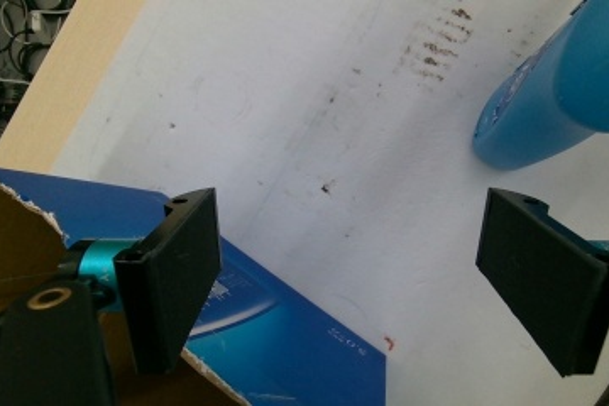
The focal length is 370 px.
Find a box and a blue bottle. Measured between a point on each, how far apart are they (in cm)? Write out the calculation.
Box: at (274, 352), depth ≈ 19.6 cm
Blue bottle: at (592, 87), depth ≈ 13.7 cm
Difference in the image plane ≈ 17.7 cm
Depth difference = 19.6 - 13.7 = 5.9 cm
Straight-line distance = sqrt(difference in the image plane^2 + depth difference^2) = sqrt(17.7^2 + 5.9^2) = 18.7 cm
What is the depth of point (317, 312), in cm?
29.4
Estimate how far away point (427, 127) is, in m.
0.298
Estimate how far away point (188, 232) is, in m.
0.086
